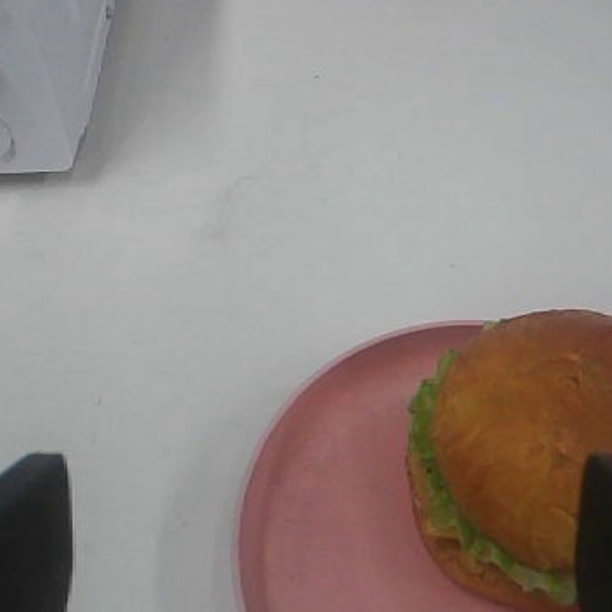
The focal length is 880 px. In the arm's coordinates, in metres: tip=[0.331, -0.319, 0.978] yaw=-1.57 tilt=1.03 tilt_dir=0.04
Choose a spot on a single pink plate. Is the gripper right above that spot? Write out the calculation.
Single pink plate: pixel (329, 586)
Going straight down, the gripper lands: below the image
Offset right in the image ≈ -0.009 m
Offset up in the image ≈ 0.074 m
Image right, in the arm's axes = (cos(yaw), sin(yaw)) = (cos(-1.57), sin(-1.57)) = (0.001, -1.000)
Image up, in the arm's axes = (-sin(yaw), cos(yaw)) = (1.000, 0.001)
Move = offset right × image right + offset up × image up = -0.009 × (0.001, -1.000) + 0.074 × (1.000, 0.001) = (0.074, 0.009) m
Goal = tip + move = (0.331, -0.319) + (0.074, 0.009) = (0.405, -0.310) m
Length of the move = √(0.074² + 0.009²) = 0.075 m
Lined up (within 0.02 m)? 0.075 ≥ 0.02, so no
